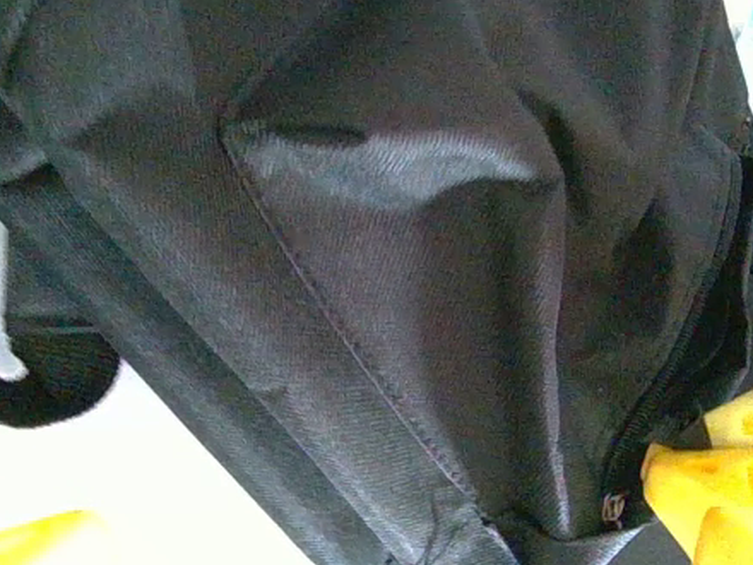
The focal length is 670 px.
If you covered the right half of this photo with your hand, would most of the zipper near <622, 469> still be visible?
no
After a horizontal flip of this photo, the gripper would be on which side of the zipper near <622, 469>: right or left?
right
